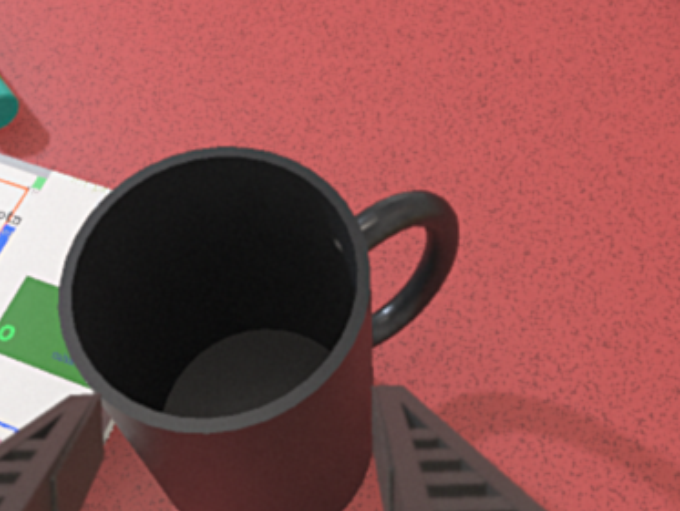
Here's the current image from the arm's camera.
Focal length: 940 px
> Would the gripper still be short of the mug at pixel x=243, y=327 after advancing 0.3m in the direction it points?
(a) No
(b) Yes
a
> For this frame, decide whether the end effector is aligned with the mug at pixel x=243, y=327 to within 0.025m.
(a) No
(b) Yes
a
